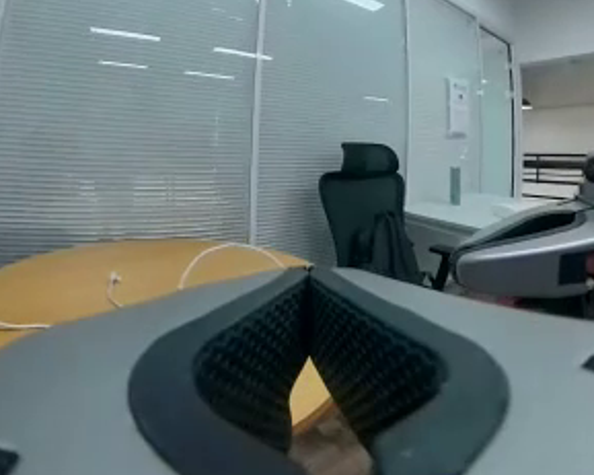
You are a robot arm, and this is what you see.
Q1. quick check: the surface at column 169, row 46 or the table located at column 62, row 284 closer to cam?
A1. the table located at column 62, row 284

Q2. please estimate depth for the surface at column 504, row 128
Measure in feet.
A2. around 9.0 ft

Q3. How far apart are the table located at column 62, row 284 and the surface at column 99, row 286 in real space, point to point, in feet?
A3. around 0.3 ft

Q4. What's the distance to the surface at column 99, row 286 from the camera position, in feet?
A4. around 2.6 ft

